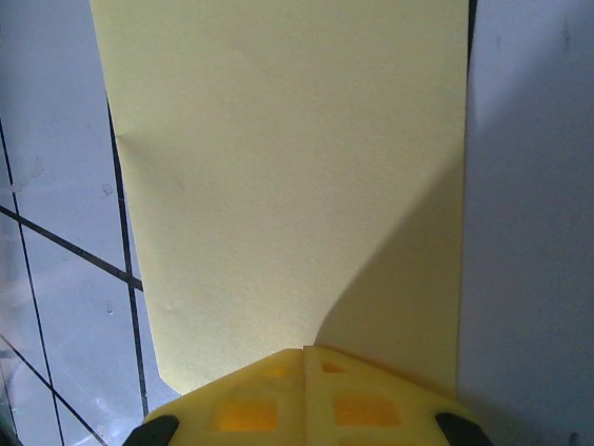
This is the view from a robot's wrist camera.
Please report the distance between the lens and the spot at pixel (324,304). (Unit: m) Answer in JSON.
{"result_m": 0.087}
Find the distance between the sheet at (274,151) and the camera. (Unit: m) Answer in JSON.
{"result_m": 0.086}
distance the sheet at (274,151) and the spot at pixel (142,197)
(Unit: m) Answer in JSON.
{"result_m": 0.055}
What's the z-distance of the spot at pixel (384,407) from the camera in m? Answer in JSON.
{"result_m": 0.070}
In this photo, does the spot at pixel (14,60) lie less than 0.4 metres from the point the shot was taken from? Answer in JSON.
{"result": true}
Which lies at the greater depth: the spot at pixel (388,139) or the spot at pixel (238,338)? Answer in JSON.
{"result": "spot at pixel (238,338)"}
